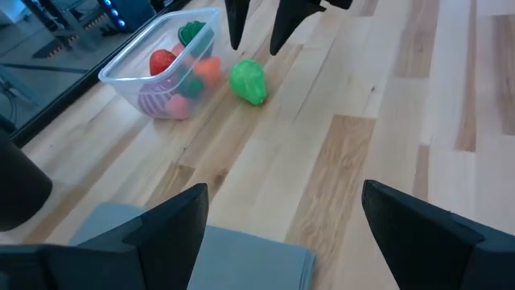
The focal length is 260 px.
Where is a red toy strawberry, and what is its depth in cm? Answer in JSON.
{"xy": [163, 57], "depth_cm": 38.4}
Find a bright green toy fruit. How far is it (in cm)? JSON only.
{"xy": [247, 83], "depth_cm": 33.5}
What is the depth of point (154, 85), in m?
0.31
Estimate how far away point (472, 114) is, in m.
0.26
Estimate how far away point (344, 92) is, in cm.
32.9
